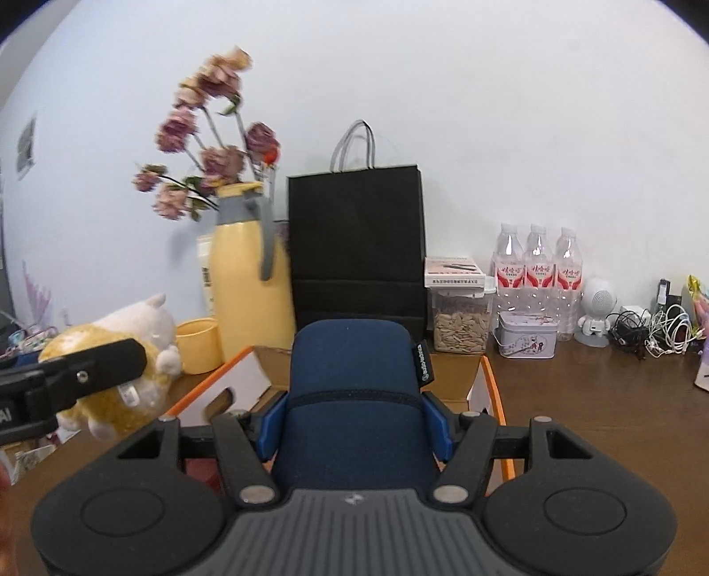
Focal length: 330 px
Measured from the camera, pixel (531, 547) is 3.8 cm away.
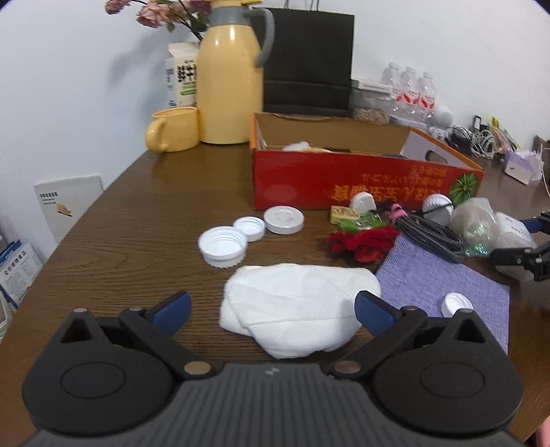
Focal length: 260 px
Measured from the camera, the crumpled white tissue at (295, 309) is 16.6 cm away.
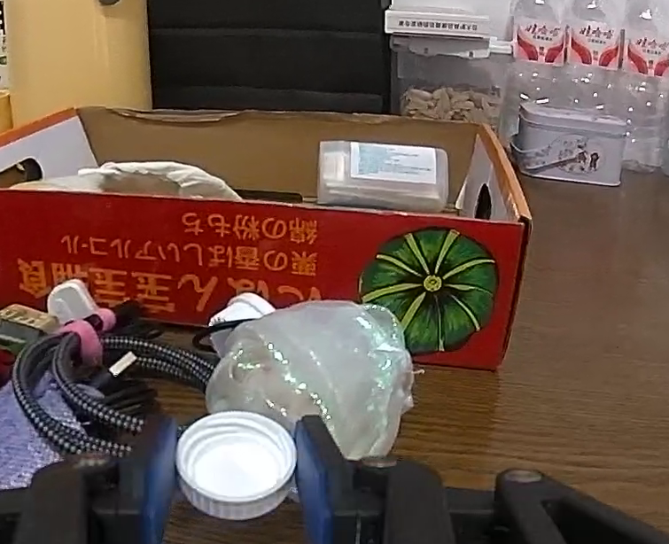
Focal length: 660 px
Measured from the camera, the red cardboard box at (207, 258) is 28.8 cm away.
